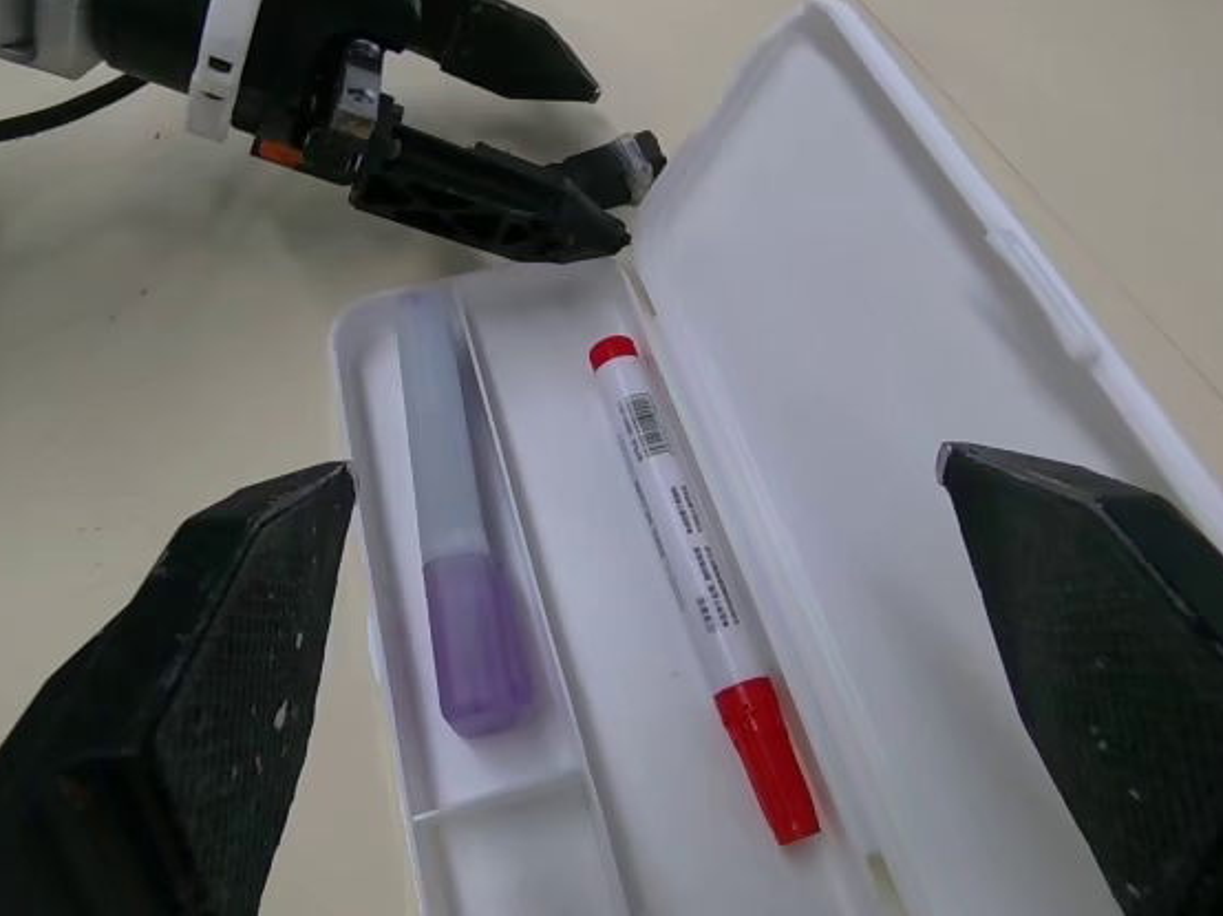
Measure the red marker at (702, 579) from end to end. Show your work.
Actual size ≈ 13.1 cm
Edges: (610, 339), (802, 837)
Apparent size = √((802 - 610)² + (837 - 339)²) = 534 px
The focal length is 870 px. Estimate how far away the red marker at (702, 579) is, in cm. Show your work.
Depth = focal length × actual size / apparent size = 870 × 13.1 / 534 = 21.3 cm
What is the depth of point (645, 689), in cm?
20.5
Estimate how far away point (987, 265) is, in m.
0.163
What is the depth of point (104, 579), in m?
0.218
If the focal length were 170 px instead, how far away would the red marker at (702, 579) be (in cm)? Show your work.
Depth = focal length × actual size / apparent size = 170 × 13.1 / 534 = 4.2 cm
